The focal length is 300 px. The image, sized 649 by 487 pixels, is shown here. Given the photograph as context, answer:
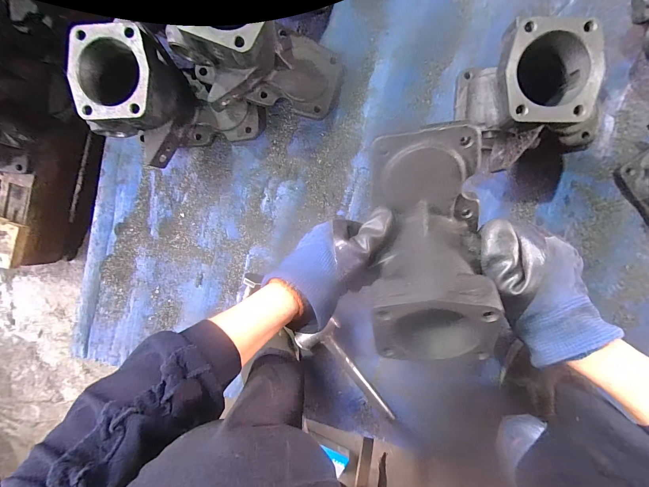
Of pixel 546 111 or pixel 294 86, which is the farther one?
pixel 294 86

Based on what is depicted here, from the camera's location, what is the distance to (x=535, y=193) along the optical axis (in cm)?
44.6

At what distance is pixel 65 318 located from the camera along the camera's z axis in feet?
2.155

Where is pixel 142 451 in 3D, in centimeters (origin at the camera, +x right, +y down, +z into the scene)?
(-10.8, 12.3, 17.9)

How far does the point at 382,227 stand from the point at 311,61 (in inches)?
10.74

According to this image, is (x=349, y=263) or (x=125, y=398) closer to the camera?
(x=125, y=398)

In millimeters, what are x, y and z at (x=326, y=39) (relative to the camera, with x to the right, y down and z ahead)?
(3, -293, 435)

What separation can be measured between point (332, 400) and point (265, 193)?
355 millimetres

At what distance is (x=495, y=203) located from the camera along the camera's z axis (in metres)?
0.448

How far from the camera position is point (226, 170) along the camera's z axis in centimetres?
46.8

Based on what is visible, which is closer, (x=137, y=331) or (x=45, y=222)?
(x=137, y=331)

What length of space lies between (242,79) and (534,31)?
0.317 meters

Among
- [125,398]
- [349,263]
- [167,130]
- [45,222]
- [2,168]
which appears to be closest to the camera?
[125,398]

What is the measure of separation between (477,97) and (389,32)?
0.595 ft

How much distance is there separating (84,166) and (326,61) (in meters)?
0.525

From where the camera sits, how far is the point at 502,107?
12.99 inches

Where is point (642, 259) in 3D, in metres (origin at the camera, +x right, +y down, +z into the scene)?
(0.465, 0.024, 0.442)

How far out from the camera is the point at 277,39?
0.415 meters

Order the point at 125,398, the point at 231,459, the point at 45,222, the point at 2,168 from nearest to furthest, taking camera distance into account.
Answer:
the point at 231,459
the point at 125,398
the point at 2,168
the point at 45,222

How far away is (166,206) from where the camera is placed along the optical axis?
478 millimetres

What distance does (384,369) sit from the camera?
19.67 inches

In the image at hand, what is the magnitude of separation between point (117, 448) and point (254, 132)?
39.5 cm

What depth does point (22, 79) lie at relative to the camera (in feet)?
1.467
